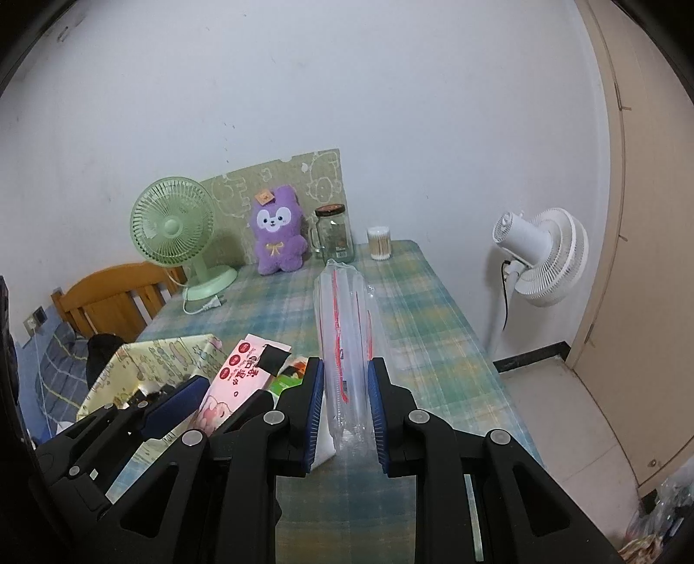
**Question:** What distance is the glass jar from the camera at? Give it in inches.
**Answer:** 24.3 inches

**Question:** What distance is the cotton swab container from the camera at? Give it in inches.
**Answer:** 24.2 inches

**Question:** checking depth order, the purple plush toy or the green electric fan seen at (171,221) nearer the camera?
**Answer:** The green electric fan

